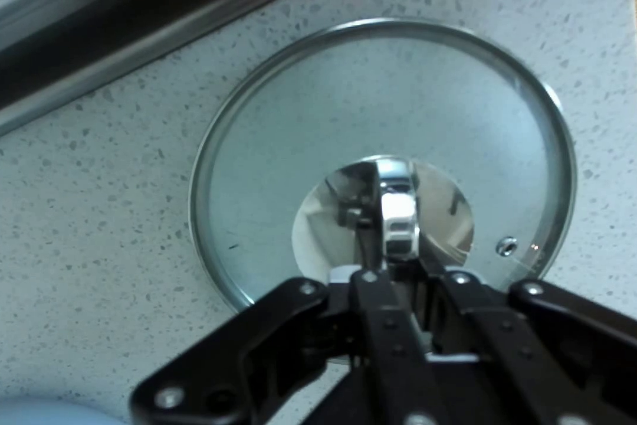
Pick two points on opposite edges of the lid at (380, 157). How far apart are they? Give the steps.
Actual span ≈ 17.6 cm
Edge pixels: (193, 171), (571, 143)
Span in the image = √((571 - 193)² + (171 - 143)²) = 379 px
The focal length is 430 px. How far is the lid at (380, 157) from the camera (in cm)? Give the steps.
Depth = focal length × actual span / span in the image = 430 × 17.6 / 379 = 20.0 cm
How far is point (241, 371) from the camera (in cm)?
9.0
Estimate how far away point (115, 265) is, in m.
0.215
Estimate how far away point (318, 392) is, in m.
0.264
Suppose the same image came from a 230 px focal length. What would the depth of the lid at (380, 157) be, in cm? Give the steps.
Depth = focal length × actual span / span in the image = 230 × 17.6 / 379 = 10.7 cm
